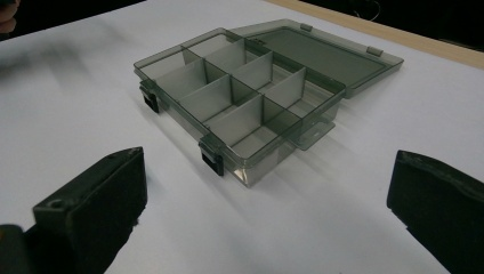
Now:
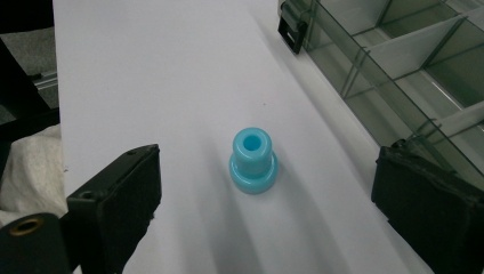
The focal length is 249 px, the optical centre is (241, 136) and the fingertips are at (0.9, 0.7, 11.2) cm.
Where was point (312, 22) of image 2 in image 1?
[156, 93]
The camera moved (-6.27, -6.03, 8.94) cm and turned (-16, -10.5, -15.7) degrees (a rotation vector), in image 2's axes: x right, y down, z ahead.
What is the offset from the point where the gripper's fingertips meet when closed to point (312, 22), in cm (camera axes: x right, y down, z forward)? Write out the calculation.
Match in image 1: (156, 93)
Lens distortion: small
Without the rotation = (156, 93) rotated by (16, 10.5, 15.7) degrees = (223, 3)
Shift in x = 223 − 312 = -89 px
Pixels from centre = 223 − 241 = -18 px
Depth = (focal length × move right − pixels from centre × move ahead) ÷ shift = (249 × (-6.27) − (-18) × 8.94) ÷ (-89) = (-1561.23 − (-160.92)) ÷ (-89) = -1400.31 ÷ (-89) = 15.7 cm
Right of the camera = (x − centre x) × depth ÷ focal length = (312 − 241) × 15.7 ÷ 249 = 4.5 cm
Down from the camera = (y − centre y) × depth ÷ focal length = (22 − 136) × 15.7 ÷ 249 = -7.2 cm
Offset = (right, down, depth) − fingertips = (4.5, -7.2, 15.7) − (0.9, 0.7, 11.2) = (3.6, -7.9, 4.5) cm
Is that point where the fingertips would close? no
